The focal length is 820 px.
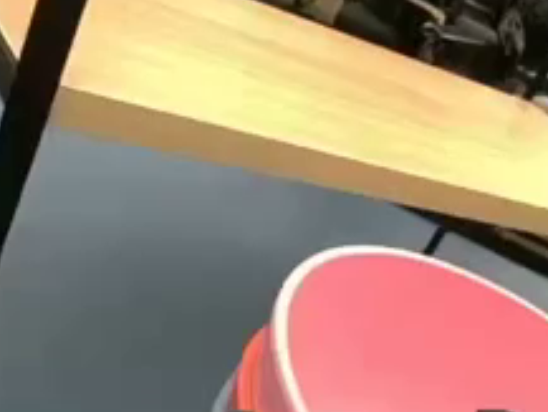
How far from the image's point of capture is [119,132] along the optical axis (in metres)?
0.224

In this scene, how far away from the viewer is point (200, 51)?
29.7cm

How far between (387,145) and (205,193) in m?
0.300

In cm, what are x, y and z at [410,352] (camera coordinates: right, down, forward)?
(4.5, 4.8, 26.4)

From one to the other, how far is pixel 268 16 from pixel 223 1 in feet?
0.090

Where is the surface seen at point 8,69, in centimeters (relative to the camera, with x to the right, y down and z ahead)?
(-6.5, -3.3, 20.8)

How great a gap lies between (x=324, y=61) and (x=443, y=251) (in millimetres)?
344

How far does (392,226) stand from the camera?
704mm

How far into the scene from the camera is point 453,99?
44.7 cm

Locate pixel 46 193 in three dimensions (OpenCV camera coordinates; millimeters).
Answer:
(-133, -6, 487)

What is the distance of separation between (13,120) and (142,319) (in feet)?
0.723

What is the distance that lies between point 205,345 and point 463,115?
0.581 ft

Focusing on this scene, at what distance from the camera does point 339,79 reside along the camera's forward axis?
1.198ft

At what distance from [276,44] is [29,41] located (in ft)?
0.595

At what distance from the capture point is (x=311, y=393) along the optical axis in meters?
0.242

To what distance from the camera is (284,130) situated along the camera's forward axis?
0.861 feet

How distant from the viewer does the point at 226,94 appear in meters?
0.266

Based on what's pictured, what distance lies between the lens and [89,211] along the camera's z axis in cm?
48.9
